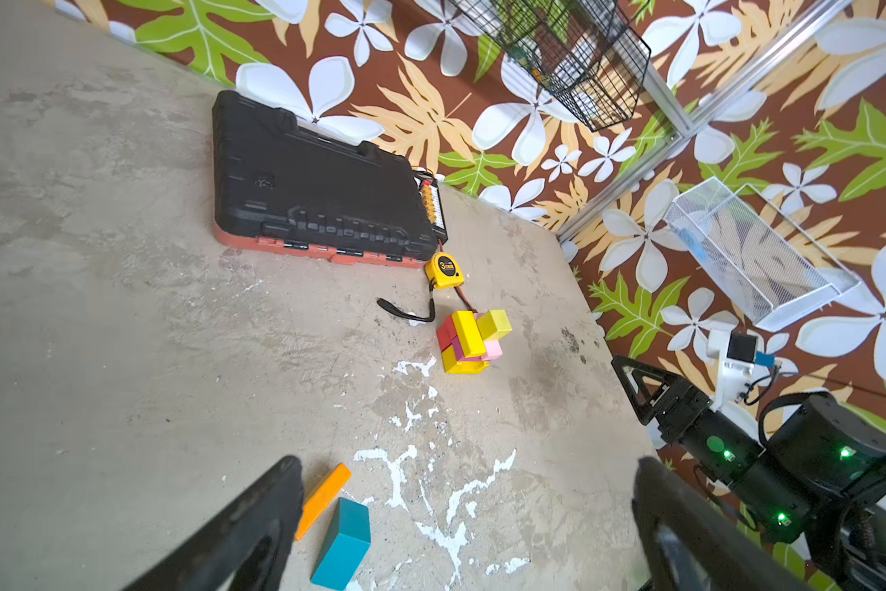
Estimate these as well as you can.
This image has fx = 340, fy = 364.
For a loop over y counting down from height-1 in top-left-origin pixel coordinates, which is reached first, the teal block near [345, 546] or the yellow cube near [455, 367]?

the teal block

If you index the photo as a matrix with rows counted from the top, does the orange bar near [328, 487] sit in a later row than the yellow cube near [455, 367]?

yes

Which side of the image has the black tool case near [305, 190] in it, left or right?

left

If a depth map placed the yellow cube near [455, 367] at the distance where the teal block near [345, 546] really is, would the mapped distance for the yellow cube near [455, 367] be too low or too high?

too low

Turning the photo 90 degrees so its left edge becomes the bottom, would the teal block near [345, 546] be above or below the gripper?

below

